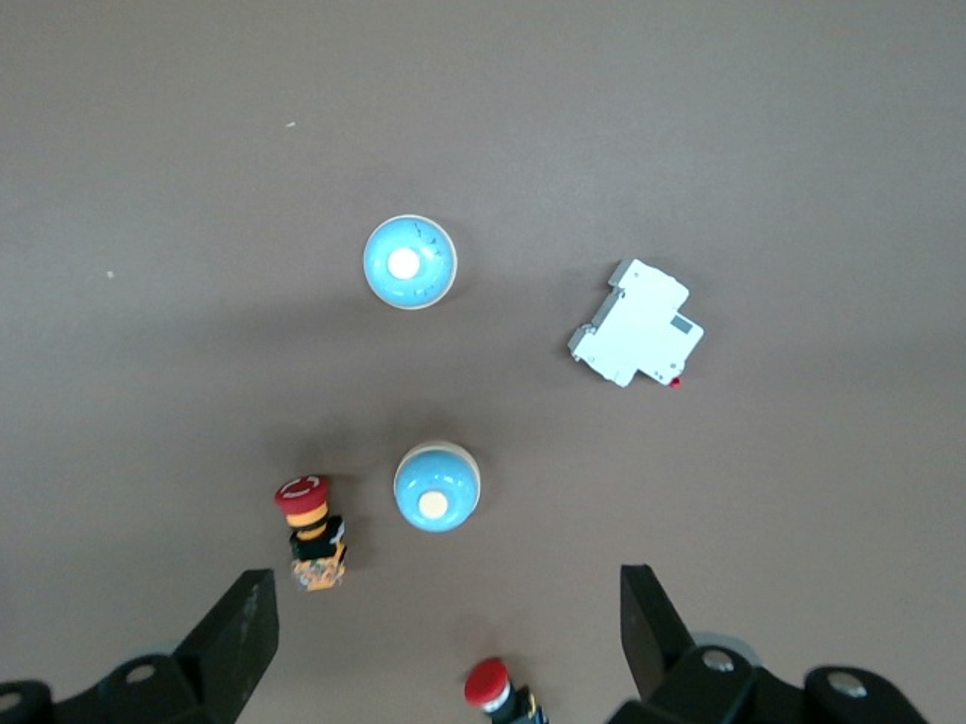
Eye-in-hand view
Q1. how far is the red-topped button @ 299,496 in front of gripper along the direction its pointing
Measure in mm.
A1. Looks like 242 millimetres.

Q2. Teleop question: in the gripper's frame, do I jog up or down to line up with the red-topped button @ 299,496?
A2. In gripper coordinates, pointing straight at the red-topped button @ 299,496 requires the gripper to move down.

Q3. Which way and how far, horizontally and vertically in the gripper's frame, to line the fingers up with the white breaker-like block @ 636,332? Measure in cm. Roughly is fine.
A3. Move 11 centimetres to the right and 5 centimetres up.

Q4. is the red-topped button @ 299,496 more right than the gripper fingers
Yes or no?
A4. no

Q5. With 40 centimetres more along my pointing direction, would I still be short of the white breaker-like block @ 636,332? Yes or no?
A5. no

